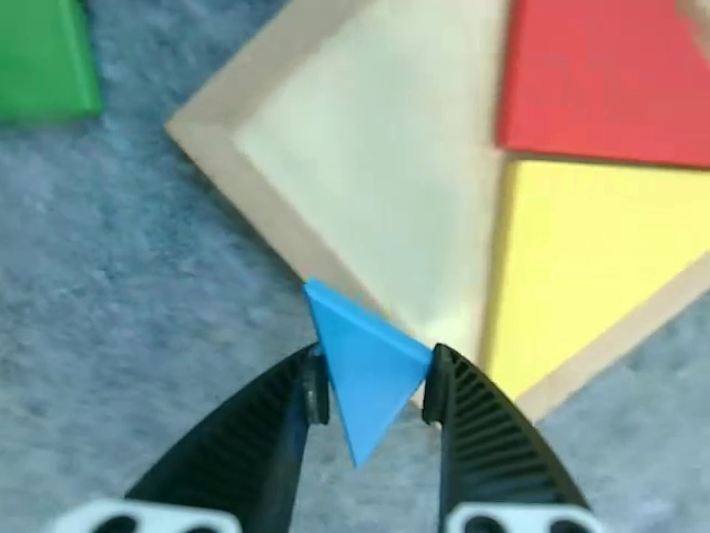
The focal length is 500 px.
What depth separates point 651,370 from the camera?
0.141 metres

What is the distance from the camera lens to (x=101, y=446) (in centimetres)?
14.6

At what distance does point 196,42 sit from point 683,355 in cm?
15.5

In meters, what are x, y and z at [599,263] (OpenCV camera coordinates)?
(0.058, -0.001, 0.126)

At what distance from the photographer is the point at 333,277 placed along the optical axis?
0.133 meters

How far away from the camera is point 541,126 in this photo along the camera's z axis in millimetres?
120

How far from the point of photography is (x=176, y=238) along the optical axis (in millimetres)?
135

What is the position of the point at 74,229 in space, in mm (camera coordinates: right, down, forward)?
(-79, -10, 135)

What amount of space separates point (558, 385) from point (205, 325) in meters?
0.097

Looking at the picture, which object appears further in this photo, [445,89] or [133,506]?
[445,89]

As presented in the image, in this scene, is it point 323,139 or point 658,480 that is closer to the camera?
point 323,139

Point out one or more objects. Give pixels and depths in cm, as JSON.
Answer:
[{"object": "blue triangle", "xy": [368, 371], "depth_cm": 11.3}]

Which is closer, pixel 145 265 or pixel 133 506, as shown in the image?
pixel 133 506

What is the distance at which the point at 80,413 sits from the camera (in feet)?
0.474

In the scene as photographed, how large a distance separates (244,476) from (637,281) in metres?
0.103

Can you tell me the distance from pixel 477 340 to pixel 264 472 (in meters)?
0.074

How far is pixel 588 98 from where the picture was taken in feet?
0.389

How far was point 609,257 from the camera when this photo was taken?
0.125 m
